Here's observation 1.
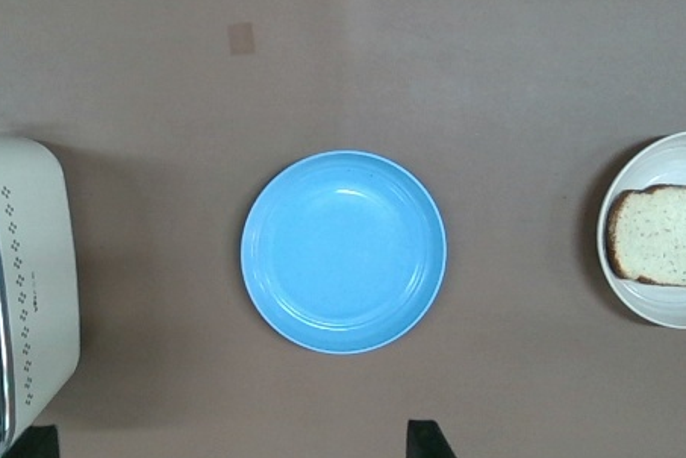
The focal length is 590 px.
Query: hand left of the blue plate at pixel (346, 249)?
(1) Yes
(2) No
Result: 1
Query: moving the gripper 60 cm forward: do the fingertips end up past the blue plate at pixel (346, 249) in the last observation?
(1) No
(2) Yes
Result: 2
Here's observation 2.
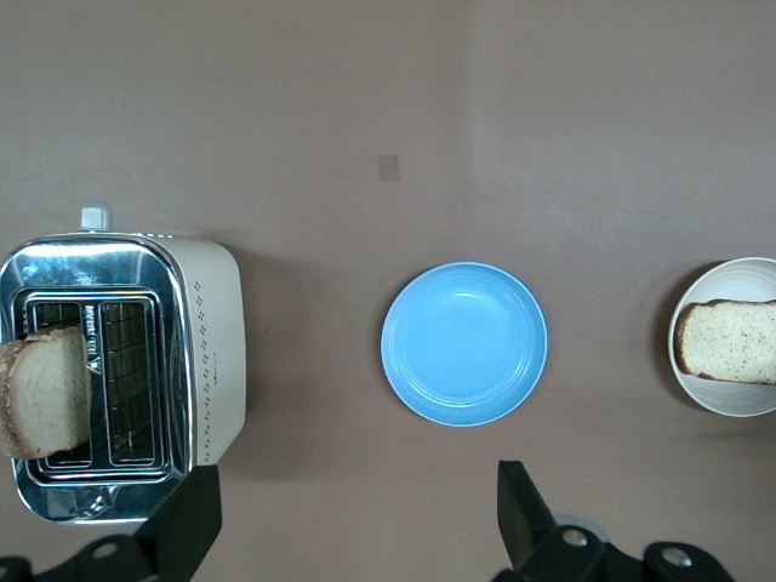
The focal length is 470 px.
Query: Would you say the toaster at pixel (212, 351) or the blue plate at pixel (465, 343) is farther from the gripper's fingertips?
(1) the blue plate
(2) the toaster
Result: 1
